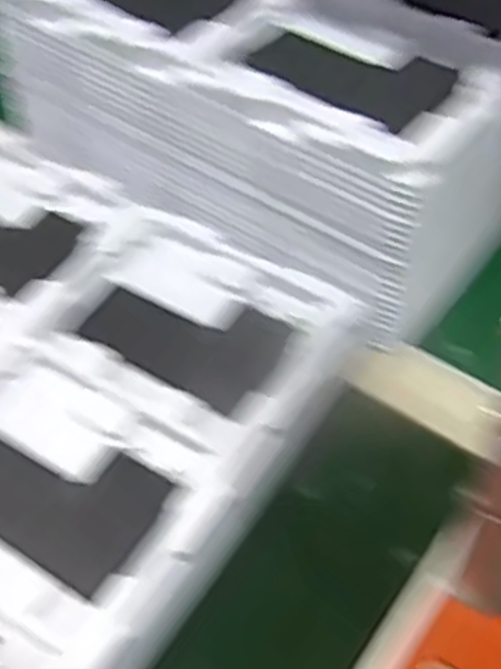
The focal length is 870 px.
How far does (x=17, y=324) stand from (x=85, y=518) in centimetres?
11.6

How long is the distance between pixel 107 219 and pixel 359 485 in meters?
0.201

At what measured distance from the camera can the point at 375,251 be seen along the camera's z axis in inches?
16.28

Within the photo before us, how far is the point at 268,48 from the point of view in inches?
17.38

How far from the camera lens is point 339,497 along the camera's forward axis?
42.3 cm

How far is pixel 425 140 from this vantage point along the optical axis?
1.250 ft

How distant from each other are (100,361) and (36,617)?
0.123 metres

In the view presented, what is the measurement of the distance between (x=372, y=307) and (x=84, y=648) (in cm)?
19.8

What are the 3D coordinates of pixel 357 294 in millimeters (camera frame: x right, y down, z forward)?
(53, -20, 426)

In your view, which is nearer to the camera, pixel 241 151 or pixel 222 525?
pixel 222 525

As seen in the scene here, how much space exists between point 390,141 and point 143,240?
155mm

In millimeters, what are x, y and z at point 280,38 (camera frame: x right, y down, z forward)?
(15, -155, 445)

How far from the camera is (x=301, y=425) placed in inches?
15.68

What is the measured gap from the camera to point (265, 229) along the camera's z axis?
453 millimetres

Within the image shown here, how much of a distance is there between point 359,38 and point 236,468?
0.230 meters

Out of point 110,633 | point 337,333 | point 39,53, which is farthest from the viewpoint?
point 39,53

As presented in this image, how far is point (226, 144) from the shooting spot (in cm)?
43.3

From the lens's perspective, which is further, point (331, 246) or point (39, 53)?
point (39, 53)

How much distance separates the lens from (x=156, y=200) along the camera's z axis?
48.4 cm

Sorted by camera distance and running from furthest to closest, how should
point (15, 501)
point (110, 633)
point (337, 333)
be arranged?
1. point (337, 333)
2. point (15, 501)
3. point (110, 633)

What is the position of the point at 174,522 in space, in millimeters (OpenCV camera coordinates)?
(-32, 79, 371)

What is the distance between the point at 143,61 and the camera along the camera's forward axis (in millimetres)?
435
